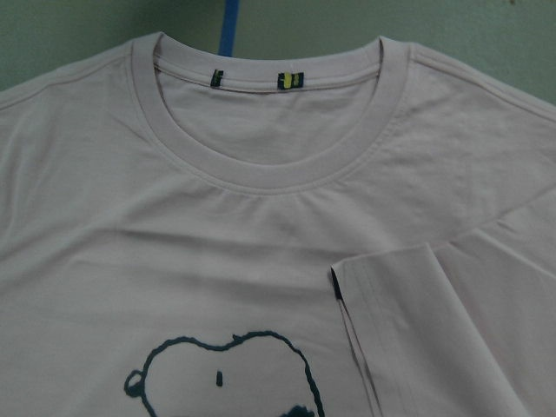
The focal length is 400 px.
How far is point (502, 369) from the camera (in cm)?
21.6
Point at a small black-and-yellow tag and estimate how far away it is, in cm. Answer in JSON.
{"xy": [288, 80], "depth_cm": 26.9}
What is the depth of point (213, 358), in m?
0.239
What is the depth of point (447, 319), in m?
0.223
